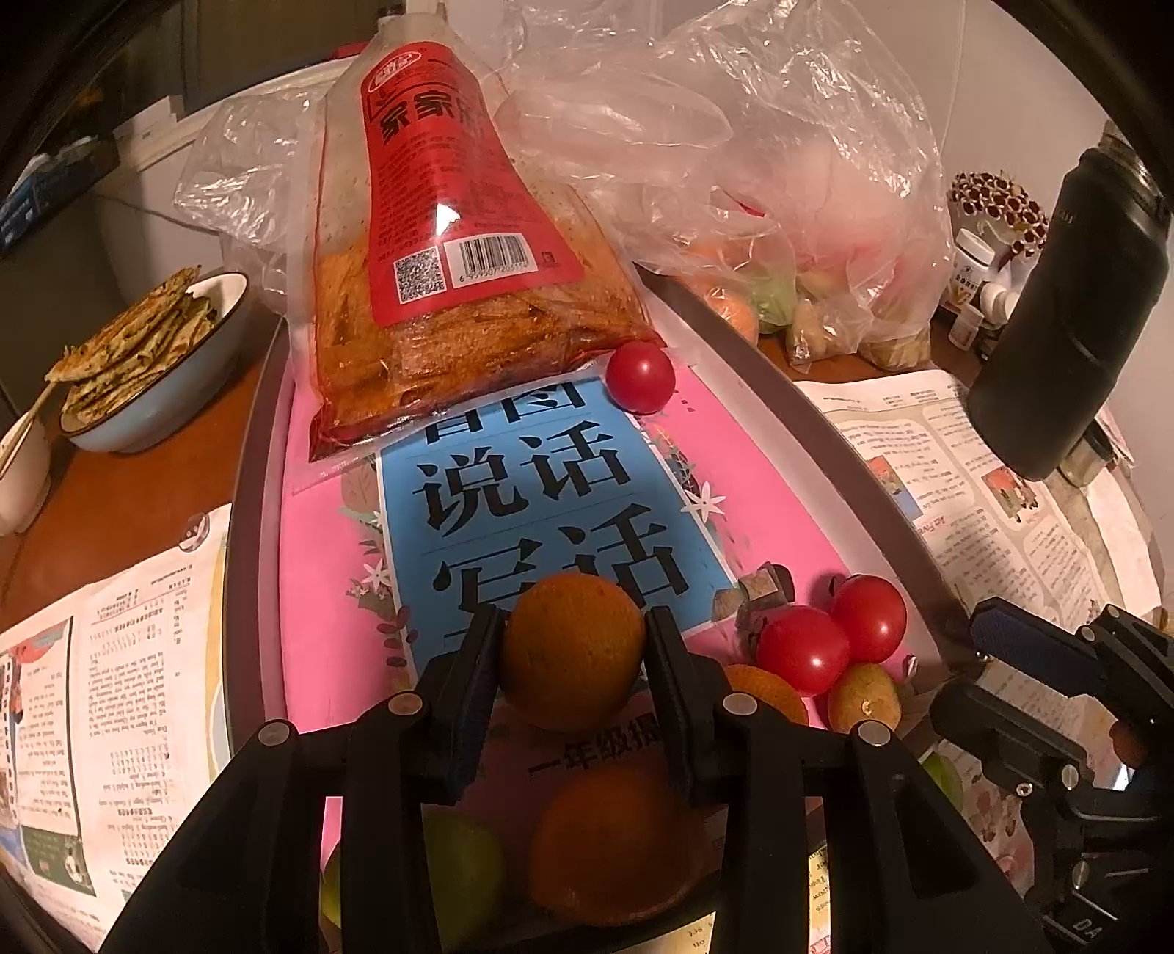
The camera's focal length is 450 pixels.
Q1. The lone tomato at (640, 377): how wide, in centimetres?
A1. 3.2cm

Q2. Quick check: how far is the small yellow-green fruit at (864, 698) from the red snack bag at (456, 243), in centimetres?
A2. 22.0cm

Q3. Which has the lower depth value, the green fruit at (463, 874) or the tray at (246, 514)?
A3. the green fruit

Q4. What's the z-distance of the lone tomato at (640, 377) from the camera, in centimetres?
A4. 18.9cm

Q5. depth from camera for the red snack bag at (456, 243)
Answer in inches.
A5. 6.4in

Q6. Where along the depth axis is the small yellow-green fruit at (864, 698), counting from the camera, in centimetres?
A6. 10.4cm

